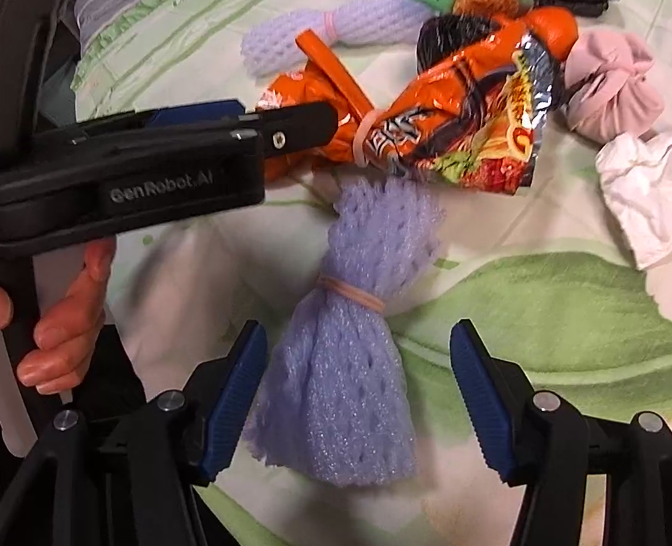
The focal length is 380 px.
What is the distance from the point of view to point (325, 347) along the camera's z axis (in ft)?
0.42

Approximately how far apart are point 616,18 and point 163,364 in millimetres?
393

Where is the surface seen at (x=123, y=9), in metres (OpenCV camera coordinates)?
(-0.491, -0.562, 0.593)

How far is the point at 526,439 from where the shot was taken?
0.07 metres

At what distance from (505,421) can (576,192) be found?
13.2 cm

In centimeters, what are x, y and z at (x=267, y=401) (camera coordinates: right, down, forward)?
(-2.5, 4.7, 13.1)

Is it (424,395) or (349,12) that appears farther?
(349,12)

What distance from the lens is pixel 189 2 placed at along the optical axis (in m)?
0.43

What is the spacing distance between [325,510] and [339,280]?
100 mm

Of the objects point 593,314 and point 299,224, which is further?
point 299,224

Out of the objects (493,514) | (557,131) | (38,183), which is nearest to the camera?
(38,183)

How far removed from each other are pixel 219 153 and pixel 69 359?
0.354 ft

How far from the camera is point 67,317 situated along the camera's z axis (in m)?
0.12

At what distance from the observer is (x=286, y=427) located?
12.5 cm

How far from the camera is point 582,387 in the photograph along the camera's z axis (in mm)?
126

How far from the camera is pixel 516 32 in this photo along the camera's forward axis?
11.7 centimetres

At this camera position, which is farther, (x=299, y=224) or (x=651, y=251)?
(x=299, y=224)

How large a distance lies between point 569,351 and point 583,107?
11.8 centimetres

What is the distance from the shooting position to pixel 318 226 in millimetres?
193

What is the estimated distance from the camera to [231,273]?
0.649 ft

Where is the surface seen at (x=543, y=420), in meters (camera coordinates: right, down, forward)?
(0.045, 0.034, 0.071)

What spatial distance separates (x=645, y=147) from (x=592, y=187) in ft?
0.12

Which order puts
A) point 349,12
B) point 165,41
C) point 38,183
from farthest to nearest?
point 165,41
point 349,12
point 38,183
